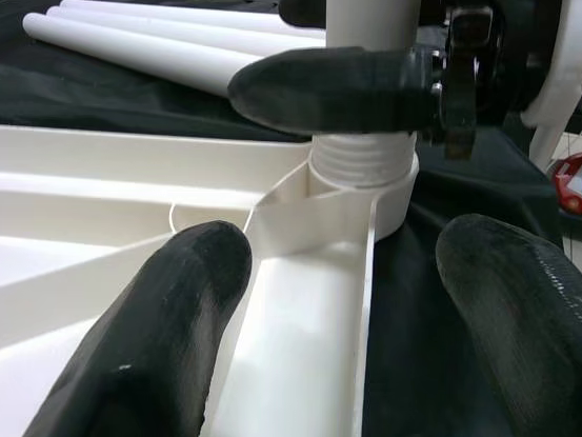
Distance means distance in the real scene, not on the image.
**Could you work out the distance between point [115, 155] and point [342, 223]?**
approx 5.5 inches

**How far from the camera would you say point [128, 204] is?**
I'd estimate 8.4 inches.

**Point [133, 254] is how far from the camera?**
Maybe 7.3 inches.

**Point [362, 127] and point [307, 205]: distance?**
Around 2.7 inches.

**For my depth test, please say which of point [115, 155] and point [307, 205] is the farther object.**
Point [115, 155] lies farther out.

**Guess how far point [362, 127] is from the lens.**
5.3 inches.

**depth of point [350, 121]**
5.3 inches or so.

